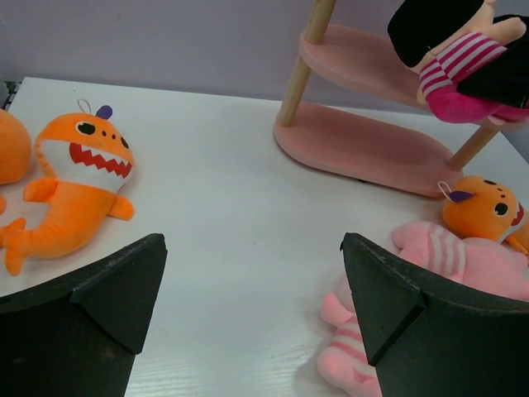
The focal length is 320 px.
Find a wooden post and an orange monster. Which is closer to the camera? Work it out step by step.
Wooden post: at (294, 93), depth ~ 55.9 cm
Orange monster: at (85, 157), depth ~ 40.5 cm
Comparison: 40.5 < 55.9
Answer: orange monster
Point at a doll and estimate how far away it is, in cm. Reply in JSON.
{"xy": [469, 54], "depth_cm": 34.2}
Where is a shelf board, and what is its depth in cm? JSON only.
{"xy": [329, 140], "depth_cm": 61.8}
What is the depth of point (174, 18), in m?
0.551
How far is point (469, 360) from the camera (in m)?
0.060
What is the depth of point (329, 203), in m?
0.557
